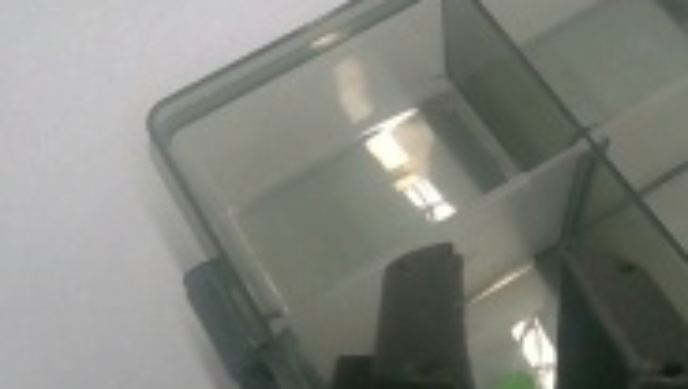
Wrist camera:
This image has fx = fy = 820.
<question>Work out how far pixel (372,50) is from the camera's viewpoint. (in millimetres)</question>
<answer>167 millimetres.</answer>
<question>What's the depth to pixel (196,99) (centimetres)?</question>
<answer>15.2 centimetres.</answer>
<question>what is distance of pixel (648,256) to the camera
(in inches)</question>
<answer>5.5 inches.</answer>
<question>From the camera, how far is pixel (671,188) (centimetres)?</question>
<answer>17.4 centimetres.</answer>
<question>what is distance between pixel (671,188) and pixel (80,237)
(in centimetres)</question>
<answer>13.4 centimetres.</answer>
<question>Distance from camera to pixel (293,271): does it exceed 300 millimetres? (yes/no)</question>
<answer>No.</answer>
